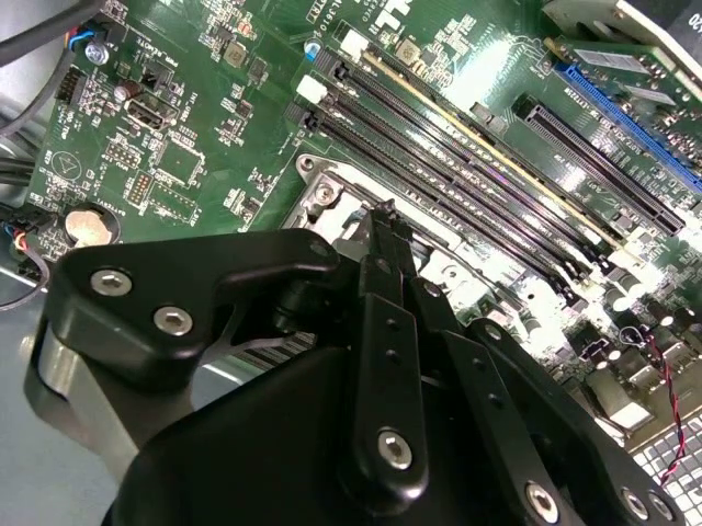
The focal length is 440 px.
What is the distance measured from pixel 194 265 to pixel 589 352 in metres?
0.21

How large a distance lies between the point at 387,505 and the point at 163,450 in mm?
31

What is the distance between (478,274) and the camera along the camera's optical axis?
0.21 m

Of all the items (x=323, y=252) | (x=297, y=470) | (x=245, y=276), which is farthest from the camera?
(x=323, y=252)

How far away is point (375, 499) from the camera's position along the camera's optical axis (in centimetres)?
6.0

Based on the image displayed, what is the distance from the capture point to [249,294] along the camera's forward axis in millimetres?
98

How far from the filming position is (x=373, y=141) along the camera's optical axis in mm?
173

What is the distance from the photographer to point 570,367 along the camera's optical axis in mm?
236

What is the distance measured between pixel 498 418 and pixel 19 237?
0.637 ft

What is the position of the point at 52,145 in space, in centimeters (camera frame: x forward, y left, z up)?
(17.8, 12.3, 4.8)

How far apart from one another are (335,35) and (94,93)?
0.316 feet

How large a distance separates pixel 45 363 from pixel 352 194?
0.420ft

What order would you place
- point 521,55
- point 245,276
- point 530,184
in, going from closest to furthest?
point 245,276 < point 521,55 < point 530,184

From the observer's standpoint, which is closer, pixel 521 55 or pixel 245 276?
pixel 245 276

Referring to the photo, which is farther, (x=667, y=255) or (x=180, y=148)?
(x=667, y=255)

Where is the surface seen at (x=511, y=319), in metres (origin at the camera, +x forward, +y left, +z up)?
(0.220, -0.082, -0.030)

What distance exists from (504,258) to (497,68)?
0.08 meters

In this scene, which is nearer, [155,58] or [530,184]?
[155,58]

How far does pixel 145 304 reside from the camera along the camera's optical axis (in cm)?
7.3

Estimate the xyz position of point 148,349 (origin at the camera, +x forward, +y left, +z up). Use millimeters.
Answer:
(67, 31, -14)

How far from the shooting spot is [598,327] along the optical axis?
0.22 m

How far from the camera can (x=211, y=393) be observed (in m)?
0.22

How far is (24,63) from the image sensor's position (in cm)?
17.6
